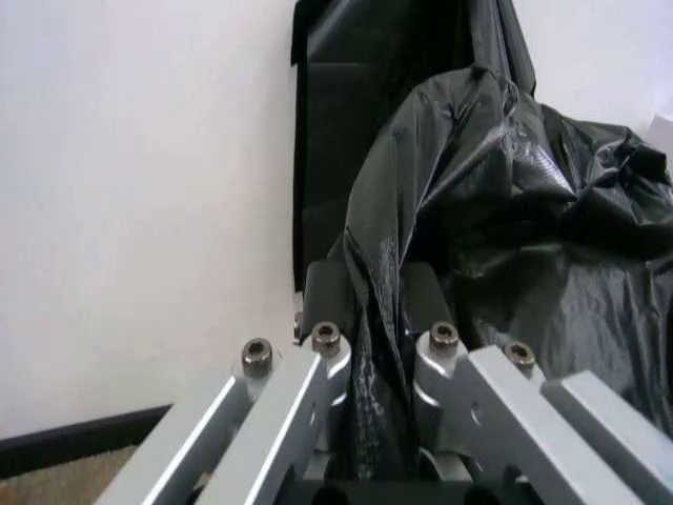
the bag at (505, 231) camera depth: 15 centimetres
farther from camera (the point at (88, 359) vs the point at (36, 257)): the point at (88, 359)
the point at (502, 38) camera distance: 35 centimetres
distance the bag at (505, 231) to the point at (216, 46): 31 centimetres
depth difference (the point at (313, 108) farther than the point at (500, 384)): 29 centimetres
less depth (the point at (382, 359) vs the point at (216, 46)): the point at (382, 359)
